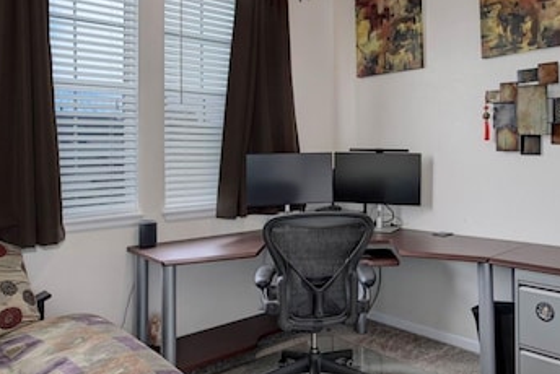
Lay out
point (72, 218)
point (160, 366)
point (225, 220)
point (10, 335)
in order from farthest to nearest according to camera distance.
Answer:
1. point (225, 220)
2. point (72, 218)
3. point (10, 335)
4. point (160, 366)

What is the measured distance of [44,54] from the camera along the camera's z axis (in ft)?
9.49

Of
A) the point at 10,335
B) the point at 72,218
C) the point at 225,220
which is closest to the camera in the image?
the point at 10,335

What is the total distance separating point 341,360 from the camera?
10.4 feet

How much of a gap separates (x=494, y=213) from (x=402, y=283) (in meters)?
0.98

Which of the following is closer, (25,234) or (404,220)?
(25,234)

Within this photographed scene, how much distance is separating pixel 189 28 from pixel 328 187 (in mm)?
1423

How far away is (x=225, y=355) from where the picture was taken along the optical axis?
3.42 meters

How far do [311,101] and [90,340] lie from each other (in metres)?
2.45

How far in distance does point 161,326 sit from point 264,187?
1.04m

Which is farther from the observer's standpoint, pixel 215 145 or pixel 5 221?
pixel 215 145

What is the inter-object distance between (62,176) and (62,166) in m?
0.05

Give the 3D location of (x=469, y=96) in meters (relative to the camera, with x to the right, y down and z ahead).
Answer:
(1.25, -0.59, 3.24)

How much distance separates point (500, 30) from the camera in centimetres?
299

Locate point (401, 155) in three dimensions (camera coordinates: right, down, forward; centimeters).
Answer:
(83, -22, 343)

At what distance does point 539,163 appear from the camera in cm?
287

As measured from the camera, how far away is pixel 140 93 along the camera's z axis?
336cm

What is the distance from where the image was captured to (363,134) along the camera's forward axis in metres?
4.06

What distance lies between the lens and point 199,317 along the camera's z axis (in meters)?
3.64

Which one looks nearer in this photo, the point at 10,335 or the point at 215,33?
the point at 10,335

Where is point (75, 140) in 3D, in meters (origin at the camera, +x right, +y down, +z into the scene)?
(-1.13, -0.27, 3.15)

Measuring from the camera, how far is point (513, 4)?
2.92 meters

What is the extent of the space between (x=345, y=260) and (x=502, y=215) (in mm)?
1155
